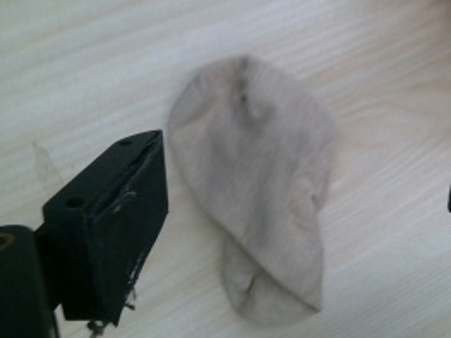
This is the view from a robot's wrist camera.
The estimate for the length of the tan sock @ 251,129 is 14.9 cm.
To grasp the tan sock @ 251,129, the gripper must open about 7.5 cm.
